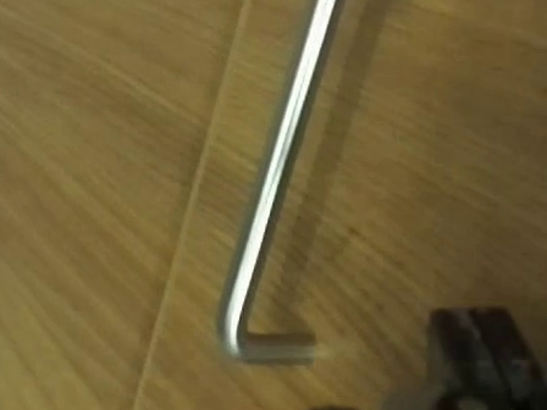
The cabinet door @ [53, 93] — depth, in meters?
0.407 meters
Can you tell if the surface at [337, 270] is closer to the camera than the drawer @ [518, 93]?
No
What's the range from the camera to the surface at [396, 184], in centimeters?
22.2 centimeters
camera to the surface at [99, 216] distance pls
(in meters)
0.354 meters
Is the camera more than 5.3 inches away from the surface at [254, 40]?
Yes
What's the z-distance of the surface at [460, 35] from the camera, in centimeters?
21.0 centimeters
